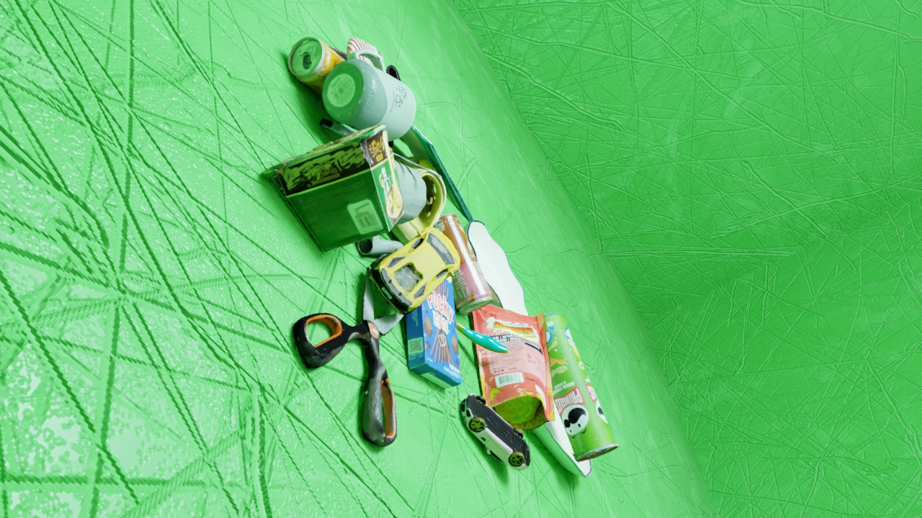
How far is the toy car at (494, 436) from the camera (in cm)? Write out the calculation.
Edge pixels: (460, 403), (529, 464)
Physical size ≈ 11.7 cm
Size in the image = √((529 - 460)² + (464 - 403)²) = 92 px
Focal length ≈ 660 px
Depth = focal length · physical size / size in the image = 660 · 11.7 / 92 = 83.9 cm
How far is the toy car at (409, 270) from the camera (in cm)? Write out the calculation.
Edge pixels: (382, 293), (454, 245)
Physical size ≈ 10.2 cm
Size in the image = √((454 - 382)² + (293 - 245)²) = 87 px
Depth = focal length · physical size / size in the image = 660 · 10.2 / 87 = 77.4 cm
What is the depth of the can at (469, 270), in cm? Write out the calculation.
Edge pixels: (444, 214), (476, 309)
Physical size ≈ 15.1 cm
Size in the image = √((476 - 444)² + (309 - 214)²) = 100 px
Depth = focal length · physical size / size in the image = 660 · 15.1 / 100 = 99.7 cm
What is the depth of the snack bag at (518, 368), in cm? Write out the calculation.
Edge pixels: (506, 309), (522, 430)
Physical size ≈ 18.0 cm
Size in the image = √((522 - 506)² + (430 - 309)²) = 122 px
Depth = focal length · physical size / size in the image = 660 · 18.0 / 122 = 97.4 cm
